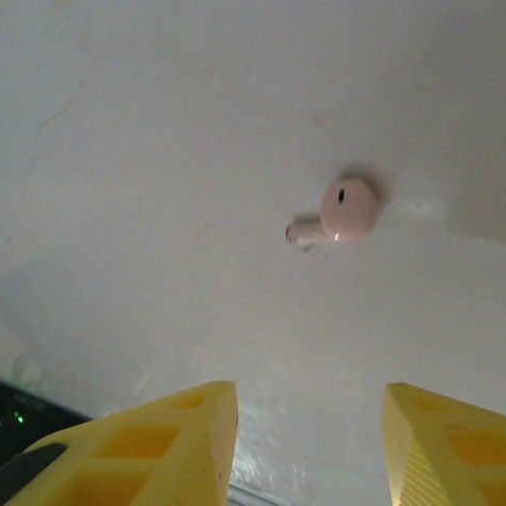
Gripper-to-earbud at column 347, row 208 alignment offset, please. Reply in plain English.
=> I'd say 10 millimeters right and 33 millimeters up.
what's the forward distance to the earbud at column 347, row 208 from the fingertips along the approach axis
Reply in plain English.
=> 38 millimeters forward.
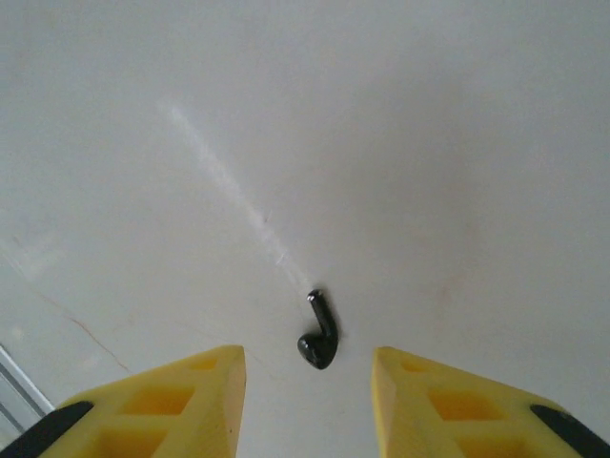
what's the forward distance to the loose earbud from the fingertips along the approach axis
Reply in plain English.
=> 51 millimeters forward.
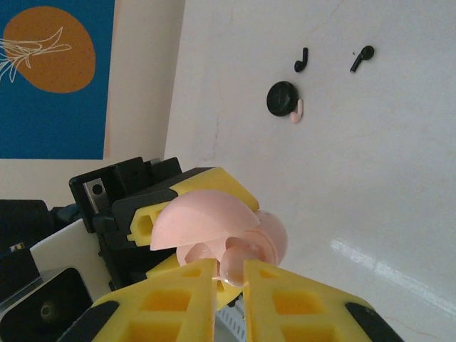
what's the forward distance to the round black disc at column 279, row 98 from the fingertips along the approach axis
Reply in plain English.
=> 322 millimeters forward.
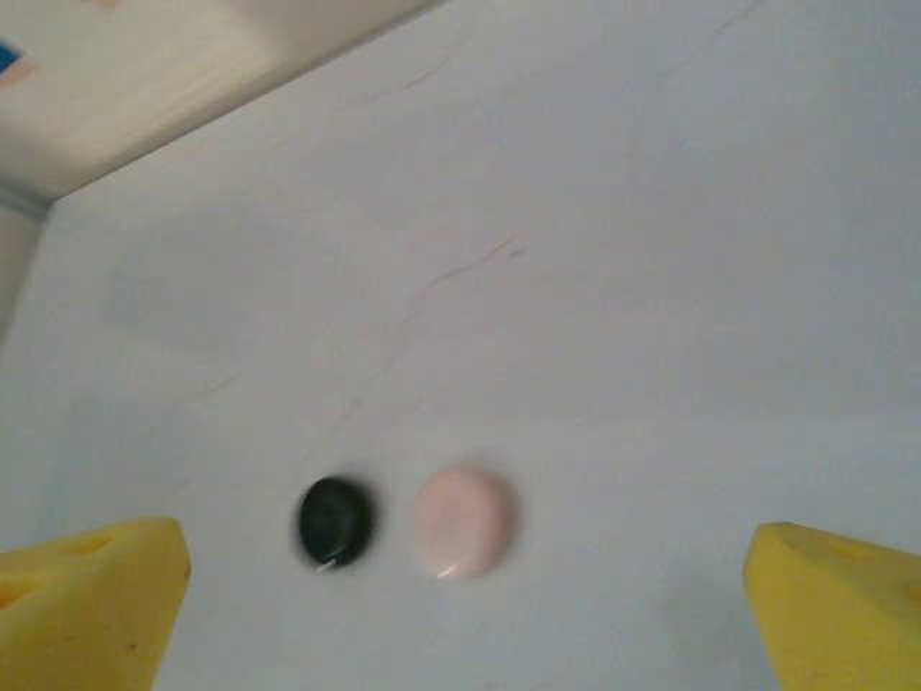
what's the forward distance to the pink disc at column 462, row 521 from the fingertips along the approach axis
Reply in plain English.
=> 122 millimeters forward.
